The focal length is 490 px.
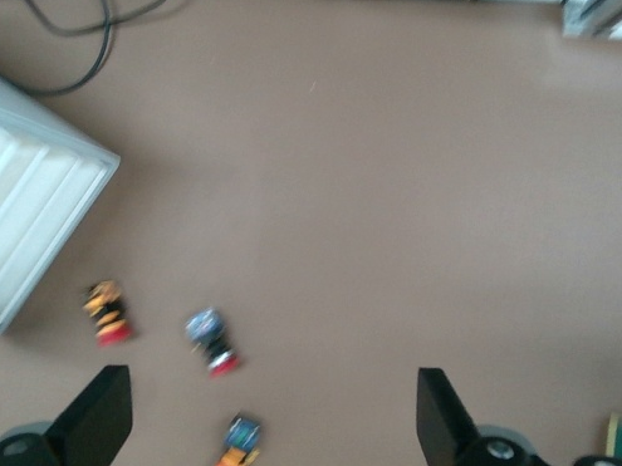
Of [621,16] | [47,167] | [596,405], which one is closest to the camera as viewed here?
[47,167]

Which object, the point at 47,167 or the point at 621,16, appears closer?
the point at 47,167

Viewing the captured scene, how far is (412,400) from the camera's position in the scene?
0.624 metres

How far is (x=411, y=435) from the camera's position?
2.044 feet

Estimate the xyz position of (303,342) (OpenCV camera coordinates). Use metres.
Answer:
(-0.010, 0.139, 0.629)

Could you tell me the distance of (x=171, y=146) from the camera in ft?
2.087

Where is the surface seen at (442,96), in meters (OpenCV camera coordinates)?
(0.171, -0.178, 0.627)

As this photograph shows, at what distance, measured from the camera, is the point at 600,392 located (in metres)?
0.618

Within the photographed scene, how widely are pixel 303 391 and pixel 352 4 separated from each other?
508 millimetres

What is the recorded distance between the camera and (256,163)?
0.633m

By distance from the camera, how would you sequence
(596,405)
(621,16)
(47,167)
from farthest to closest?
(596,405) > (621,16) > (47,167)

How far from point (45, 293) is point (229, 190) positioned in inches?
10.99

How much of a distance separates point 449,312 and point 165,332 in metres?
0.365

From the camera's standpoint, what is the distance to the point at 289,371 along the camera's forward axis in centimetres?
62.9

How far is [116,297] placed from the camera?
0.623 m

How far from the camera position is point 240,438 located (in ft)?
1.972

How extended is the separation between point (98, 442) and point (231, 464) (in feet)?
1.711

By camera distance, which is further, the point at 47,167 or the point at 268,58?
the point at 268,58

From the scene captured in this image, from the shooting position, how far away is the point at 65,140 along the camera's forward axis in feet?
1.652

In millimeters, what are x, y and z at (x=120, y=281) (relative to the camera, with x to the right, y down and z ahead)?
(-250, 64, 636)

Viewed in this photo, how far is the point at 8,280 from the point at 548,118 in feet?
2.302

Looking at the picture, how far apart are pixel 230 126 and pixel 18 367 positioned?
0.423 meters

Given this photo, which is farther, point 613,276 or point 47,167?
point 613,276
